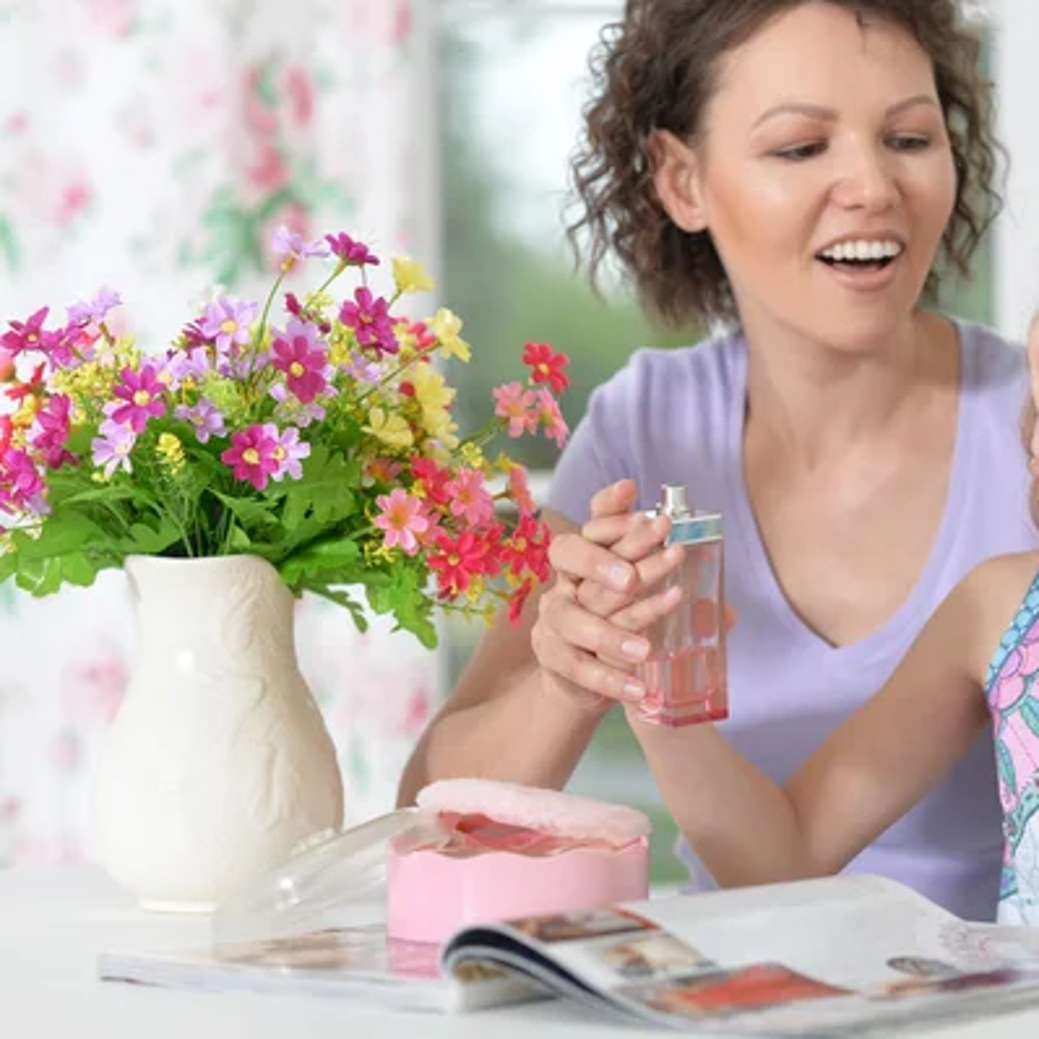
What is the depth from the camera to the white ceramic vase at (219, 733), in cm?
176.6
